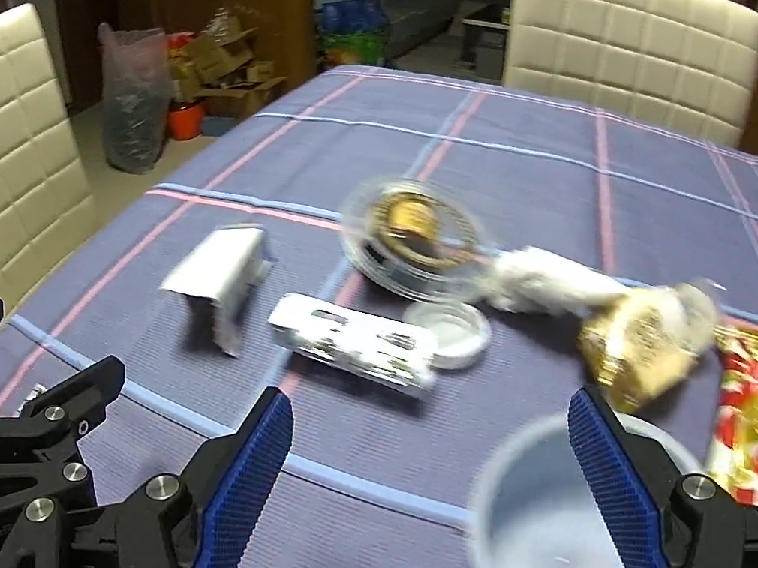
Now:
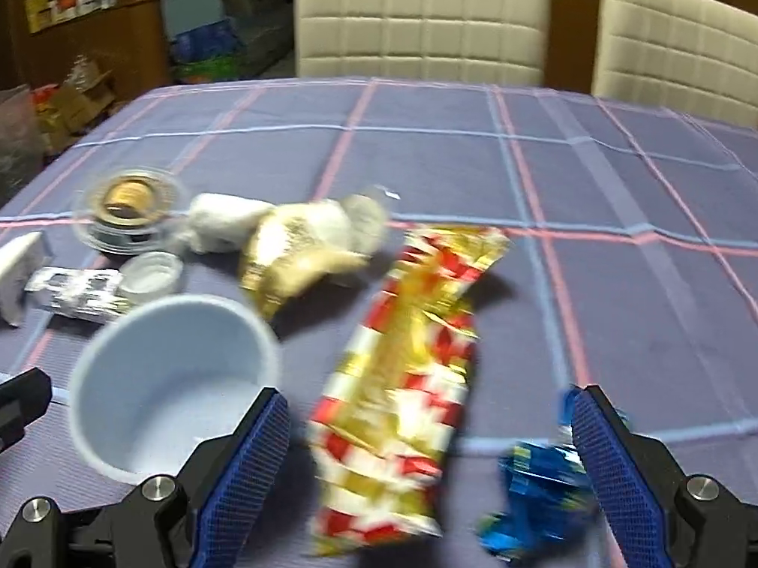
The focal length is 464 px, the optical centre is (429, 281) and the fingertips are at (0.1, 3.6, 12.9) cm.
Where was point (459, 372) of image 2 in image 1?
out of view
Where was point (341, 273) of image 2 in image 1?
[686, 376]
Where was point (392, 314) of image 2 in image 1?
[736, 430]
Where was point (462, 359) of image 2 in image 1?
out of view
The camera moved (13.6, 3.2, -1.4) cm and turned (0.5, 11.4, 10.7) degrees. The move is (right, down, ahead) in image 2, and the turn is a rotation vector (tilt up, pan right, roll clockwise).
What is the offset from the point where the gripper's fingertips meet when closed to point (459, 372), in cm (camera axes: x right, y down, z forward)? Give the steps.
In image 1: out of view, so can't triangulate
Depth by eye ≈ 19.5 cm
Right of the camera = (x - centre x) · depth / focal length = (459 - 429) · 19.5 / 464 = 1.3 cm
Down from the camera = (y - centre y) · depth / focal length = (372 - 281) · 19.5 / 464 = 3.8 cm
Offset = (right, down, depth) - fingertips = (1.3, 3.8, 19.5) - (0.1, 3.6, 12.9) = (1.2, 0.2, 6.6) cm
Between the fingers? no
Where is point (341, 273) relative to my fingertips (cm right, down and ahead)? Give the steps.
In image 1: (686, 376)
Lens distortion: too large to triangulate
Depth by eye ≈ 23.8 cm
Right of the camera = (x - centre x) · depth / focal length = (341 - 429) · 23.8 / 464 = -4.5 cm
Down from the camera = (y - centre y) · depth / focal length = (273 - 281) · 23.8 / 464 = -0.4 cm
Offset = (right, down, depth) - fingertips = (-4.5, -0.4, 23.8) - (0.1, 3.6, 12.9) = (-4.6, -4.0, 10.9) cm
Between the fingers? no
